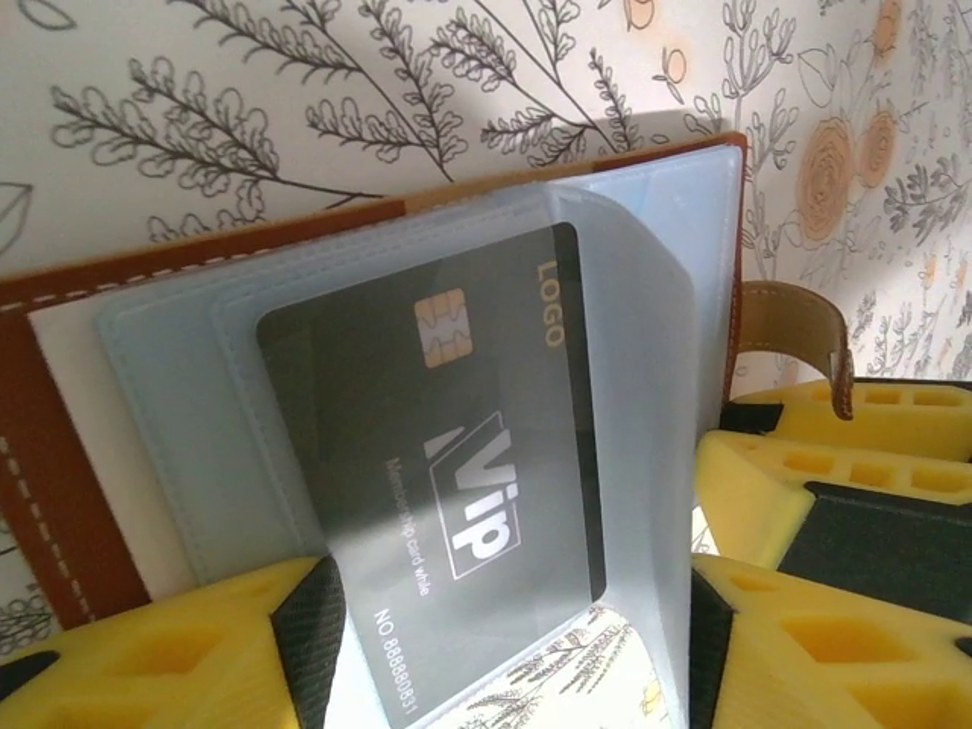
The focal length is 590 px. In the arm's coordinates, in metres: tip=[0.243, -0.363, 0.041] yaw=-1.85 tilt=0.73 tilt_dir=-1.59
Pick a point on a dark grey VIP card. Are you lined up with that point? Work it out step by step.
Dark grey VIP card: pixel (441, 441)
Where the gripper would land if it went straight down: (450, 545)
Error right in the image ≈ -0.001 m
Error up in the image ≈ 0.021 m
Image right, in the arm's axes = (cos(yaw), sin(yaw)) = (cos(-1.85), sin(-1.85)) = (-0.276, -0.961)
Image up, in the arm's axes = (-sin(yaw), cos(yaw)) = (0.961, -0.276)
Move = error right * image right + error up * image up = -0.001 * (-0.276, -0.961) + 0.021 * (0.961, -0.276) = (0.020, -0.005) m
New position = tip + move = (0.243, -0.363) + (0.020, -0.005) = (0.263, -0.368) m
Length of the move = sqrt(0.020^2 + (-0.005)^2) = 0.021 m
Lined up (within 0.02 m)? 0.021 >= 0.02, so no
